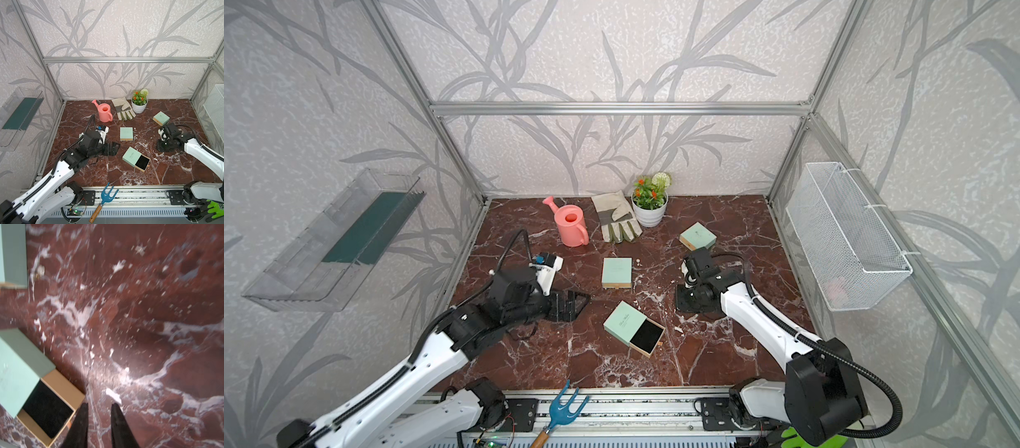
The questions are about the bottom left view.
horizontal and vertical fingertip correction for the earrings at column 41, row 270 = 8.3 centimeters to the left, then 8.6 centimeters up
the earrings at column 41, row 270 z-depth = 17.7 centimeters
